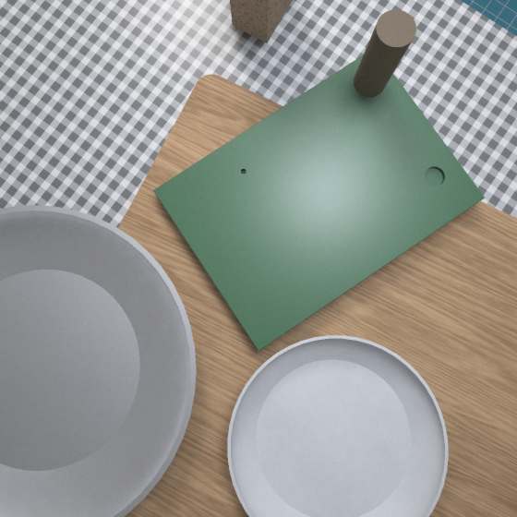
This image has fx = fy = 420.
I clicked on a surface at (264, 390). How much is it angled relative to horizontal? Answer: 30 degrees
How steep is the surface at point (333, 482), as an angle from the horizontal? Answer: 0 degrees
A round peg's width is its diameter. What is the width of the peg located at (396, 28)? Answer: 3 cm
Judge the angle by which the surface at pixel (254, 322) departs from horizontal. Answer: 0 degrees
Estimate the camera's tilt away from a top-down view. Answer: 6 degrees
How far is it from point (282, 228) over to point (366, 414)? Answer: 16 cm
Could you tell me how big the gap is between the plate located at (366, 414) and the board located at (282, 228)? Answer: 1 cm
